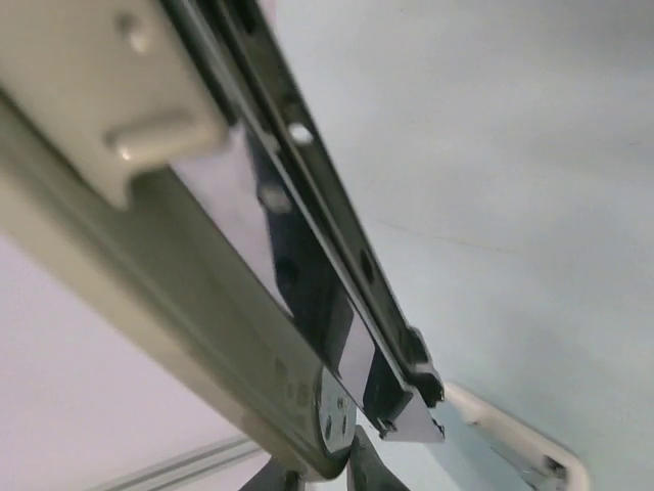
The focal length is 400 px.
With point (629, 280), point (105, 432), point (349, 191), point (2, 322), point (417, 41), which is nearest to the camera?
point (629, 280)

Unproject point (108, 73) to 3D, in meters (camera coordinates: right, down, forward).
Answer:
(-0.021, -0.016, 0.037)

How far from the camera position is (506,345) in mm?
257

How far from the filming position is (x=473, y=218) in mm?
254

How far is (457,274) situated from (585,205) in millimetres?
105

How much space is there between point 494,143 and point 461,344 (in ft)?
0.486

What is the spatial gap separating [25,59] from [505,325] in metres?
0.267

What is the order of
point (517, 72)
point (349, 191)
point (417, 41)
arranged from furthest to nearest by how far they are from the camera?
point (349, 191), point (417, 41), point (517, 72)

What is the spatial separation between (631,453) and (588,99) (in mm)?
176

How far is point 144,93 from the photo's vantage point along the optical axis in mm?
38

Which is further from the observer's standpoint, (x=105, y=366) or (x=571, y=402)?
(x=105, y=366)

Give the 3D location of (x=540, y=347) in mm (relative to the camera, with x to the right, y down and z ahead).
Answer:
(124, 58, 234)

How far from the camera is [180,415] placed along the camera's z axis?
1.928ft

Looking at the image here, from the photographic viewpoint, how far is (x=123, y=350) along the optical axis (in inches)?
24.88

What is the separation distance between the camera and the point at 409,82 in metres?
0.274

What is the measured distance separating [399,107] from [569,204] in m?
0.142

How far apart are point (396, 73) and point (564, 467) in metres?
0.275

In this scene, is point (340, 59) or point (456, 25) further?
point (340, 59)

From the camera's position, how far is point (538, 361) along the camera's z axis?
0.238 m

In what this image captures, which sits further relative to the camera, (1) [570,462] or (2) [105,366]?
(2) [105,366]

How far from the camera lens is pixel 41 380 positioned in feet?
1.916

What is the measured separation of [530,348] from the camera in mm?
240

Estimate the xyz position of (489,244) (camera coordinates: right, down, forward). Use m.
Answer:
(0.099, -0.002, 0.248)
